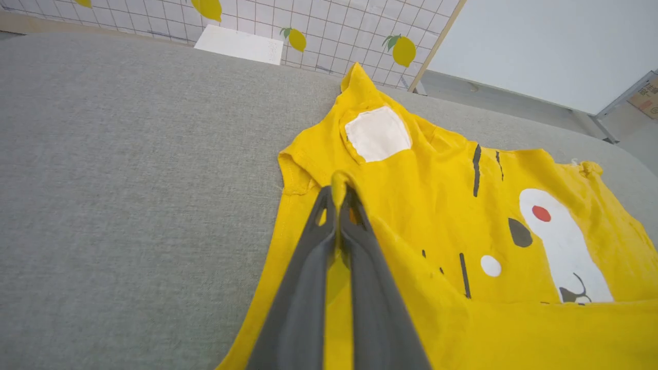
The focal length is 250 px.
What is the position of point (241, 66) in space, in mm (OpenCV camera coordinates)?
(-104, -132, 300)

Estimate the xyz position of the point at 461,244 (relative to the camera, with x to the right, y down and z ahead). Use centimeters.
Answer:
(11.1, 5.8, 20.6)

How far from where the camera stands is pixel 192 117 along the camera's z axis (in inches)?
8.80

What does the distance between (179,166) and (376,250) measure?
17.8cm

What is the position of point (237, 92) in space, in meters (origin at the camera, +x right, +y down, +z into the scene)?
(-0.095, -0.087, 0.262)

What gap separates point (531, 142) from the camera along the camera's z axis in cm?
36.0

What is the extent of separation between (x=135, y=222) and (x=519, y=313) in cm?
27.8

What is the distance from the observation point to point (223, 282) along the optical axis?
15.3cm

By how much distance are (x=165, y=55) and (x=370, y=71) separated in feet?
2.258

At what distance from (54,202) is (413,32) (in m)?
0.859

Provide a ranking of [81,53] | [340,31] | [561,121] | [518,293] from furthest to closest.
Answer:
[561,121]
[340,31]
[81,53]
[518,293]

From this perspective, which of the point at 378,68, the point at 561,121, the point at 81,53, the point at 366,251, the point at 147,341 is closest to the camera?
the point at 366,251

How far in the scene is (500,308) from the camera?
0.178 m

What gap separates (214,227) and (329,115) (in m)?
0.150

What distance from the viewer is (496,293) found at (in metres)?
0.188

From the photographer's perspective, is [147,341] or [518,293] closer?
[147,341]

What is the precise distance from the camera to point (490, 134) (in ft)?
1.111

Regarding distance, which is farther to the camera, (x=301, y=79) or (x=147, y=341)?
(x=301, y=79)

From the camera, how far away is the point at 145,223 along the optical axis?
162 millimetres

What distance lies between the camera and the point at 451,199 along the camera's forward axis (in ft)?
0.753

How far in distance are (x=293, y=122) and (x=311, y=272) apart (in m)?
0.203

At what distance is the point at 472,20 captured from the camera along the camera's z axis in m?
0.888

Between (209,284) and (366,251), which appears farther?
(209,284)
